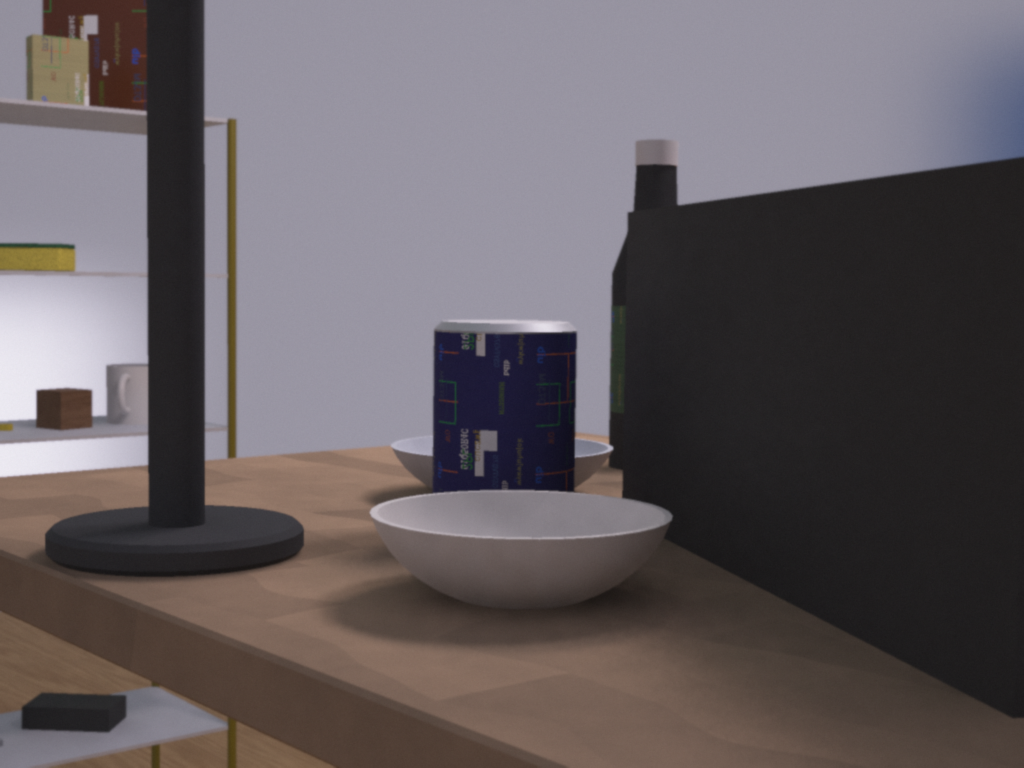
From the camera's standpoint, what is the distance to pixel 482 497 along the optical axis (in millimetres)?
653

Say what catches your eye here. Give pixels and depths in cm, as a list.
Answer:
- bowl (520,560): 53.9 cm

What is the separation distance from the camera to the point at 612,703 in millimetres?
445

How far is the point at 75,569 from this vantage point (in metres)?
0.63

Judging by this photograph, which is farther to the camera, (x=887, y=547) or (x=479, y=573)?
(x=479, y=573)

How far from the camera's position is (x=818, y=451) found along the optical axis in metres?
0.56

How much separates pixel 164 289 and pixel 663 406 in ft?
0.84

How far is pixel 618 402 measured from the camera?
1005 mm

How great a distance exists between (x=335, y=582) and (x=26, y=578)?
0.15 m

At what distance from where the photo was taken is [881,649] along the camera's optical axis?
514 millimetres

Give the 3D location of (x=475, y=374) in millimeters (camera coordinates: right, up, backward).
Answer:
(-18, 5, -708)

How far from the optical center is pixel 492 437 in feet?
2.32

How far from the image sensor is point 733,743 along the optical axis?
0.41 meters

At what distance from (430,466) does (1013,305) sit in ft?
1.45

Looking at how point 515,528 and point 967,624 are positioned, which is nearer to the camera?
point 967,624

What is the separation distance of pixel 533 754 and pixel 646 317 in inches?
15.57

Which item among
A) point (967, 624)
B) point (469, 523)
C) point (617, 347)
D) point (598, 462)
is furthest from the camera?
point (617, 347)

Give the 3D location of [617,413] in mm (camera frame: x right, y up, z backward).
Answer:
(74, -21, -1006)
